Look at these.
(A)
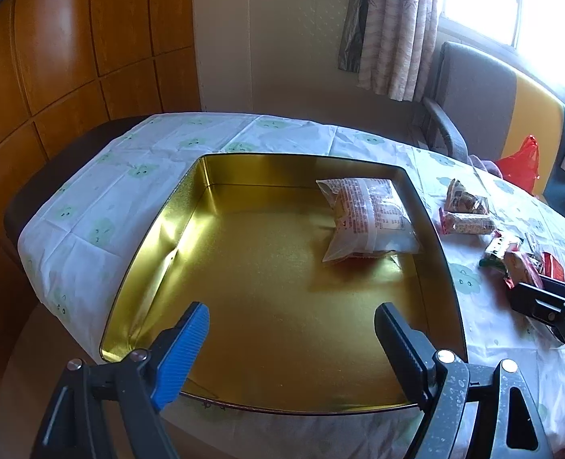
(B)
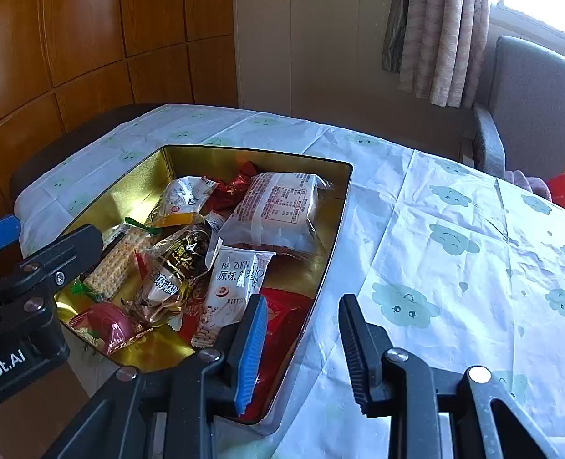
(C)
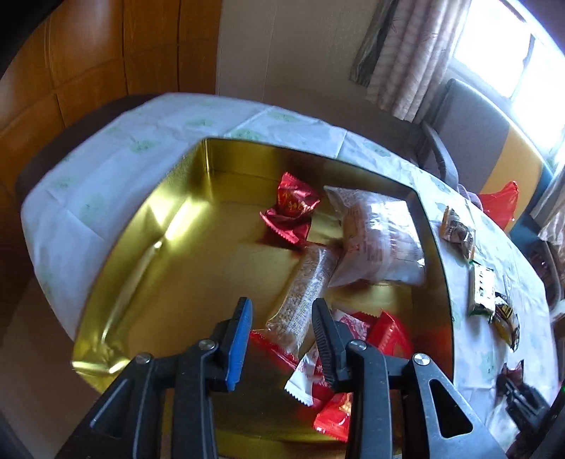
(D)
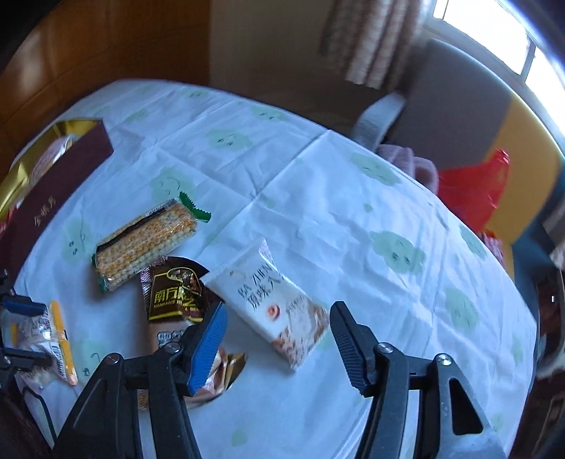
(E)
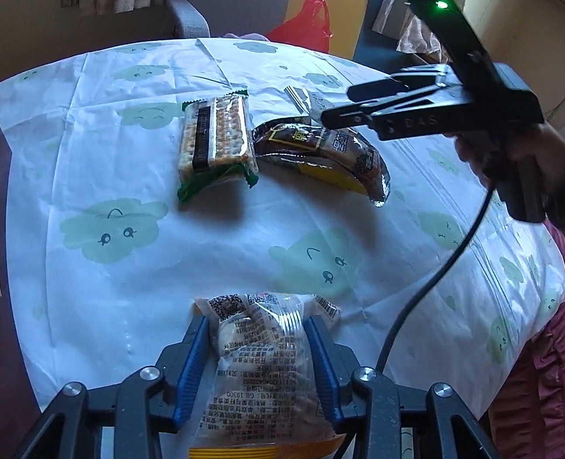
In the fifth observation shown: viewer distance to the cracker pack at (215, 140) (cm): 16.4
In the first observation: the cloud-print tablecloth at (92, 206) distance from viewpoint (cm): 33.2
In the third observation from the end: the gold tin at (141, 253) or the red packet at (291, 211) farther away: red packet
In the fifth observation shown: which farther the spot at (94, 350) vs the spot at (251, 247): spot at (251, 247)
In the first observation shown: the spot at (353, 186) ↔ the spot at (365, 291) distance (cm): 10.8
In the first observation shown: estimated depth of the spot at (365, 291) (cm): 22.8
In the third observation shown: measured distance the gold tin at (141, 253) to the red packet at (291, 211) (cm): 15.4
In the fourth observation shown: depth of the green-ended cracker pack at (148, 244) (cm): 13.9
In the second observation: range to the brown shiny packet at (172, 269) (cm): 21.3
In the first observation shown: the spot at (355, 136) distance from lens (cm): 46.0
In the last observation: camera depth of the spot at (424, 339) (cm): 15.2
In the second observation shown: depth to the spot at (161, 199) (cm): 29.8
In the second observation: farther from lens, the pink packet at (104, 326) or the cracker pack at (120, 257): cracker pack
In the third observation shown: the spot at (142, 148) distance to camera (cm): 29.2
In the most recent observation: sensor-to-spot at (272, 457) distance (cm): 7.6
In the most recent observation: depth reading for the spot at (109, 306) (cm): 10.7
